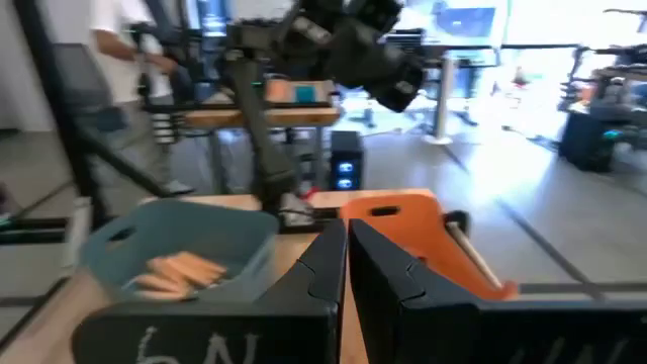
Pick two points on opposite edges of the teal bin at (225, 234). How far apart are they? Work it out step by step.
True size ~ 28.9 cm
Edges: (82, 249), (273, 251)
Size in pixels = sqrt((273 - 82)**2 + (251 - 249)**2) = 191 px
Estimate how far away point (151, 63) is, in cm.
201.5
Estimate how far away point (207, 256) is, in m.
0.629
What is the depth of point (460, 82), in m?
4.752
